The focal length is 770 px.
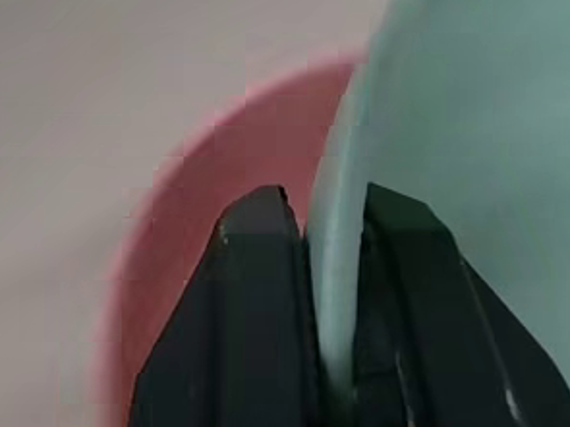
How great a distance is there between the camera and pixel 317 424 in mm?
62

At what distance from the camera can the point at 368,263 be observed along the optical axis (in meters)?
0.074

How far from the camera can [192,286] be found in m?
0.071

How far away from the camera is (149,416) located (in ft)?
0.203

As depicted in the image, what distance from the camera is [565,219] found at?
0.427ft

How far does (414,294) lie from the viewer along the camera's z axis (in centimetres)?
6.8

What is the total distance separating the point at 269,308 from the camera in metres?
0.067

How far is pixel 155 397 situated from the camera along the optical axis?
2.47 inches

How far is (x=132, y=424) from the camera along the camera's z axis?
6.2cm
